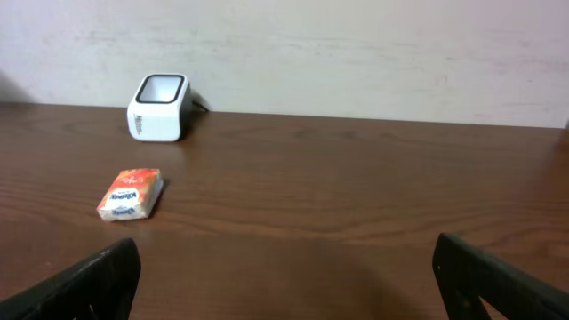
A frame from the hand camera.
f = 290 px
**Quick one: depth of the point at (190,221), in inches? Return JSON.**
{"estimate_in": 13.2}

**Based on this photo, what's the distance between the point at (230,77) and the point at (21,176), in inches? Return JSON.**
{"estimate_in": 14.5}

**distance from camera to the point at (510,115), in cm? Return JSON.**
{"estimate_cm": 57.8}

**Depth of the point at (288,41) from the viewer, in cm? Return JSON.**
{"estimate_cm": 53.5}

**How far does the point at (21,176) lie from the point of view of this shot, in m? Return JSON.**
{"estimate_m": 0.404}

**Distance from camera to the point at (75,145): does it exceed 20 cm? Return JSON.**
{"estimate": true}

